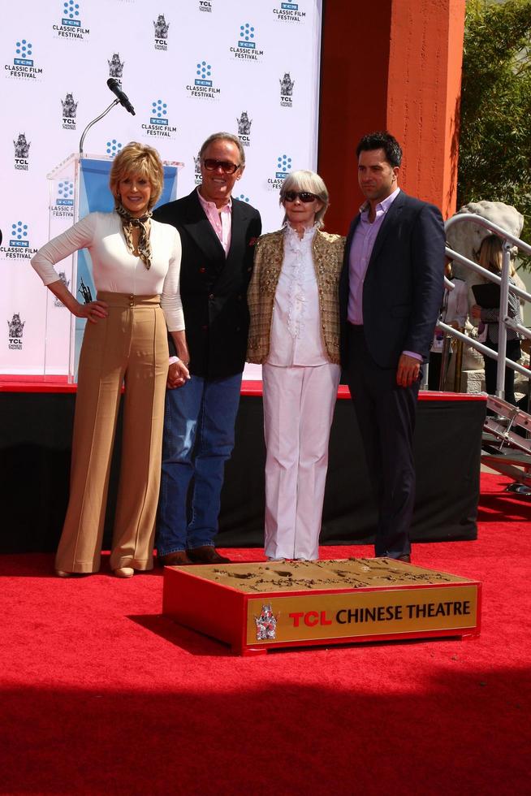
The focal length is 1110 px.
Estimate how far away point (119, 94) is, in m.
5.426
